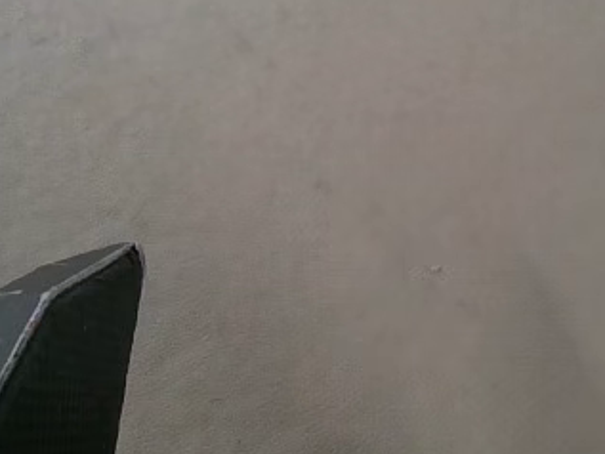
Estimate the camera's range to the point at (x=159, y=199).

approximately 141 mm

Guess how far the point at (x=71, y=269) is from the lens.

approximately 86 mm

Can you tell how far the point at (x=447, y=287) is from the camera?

approximately 139 mm

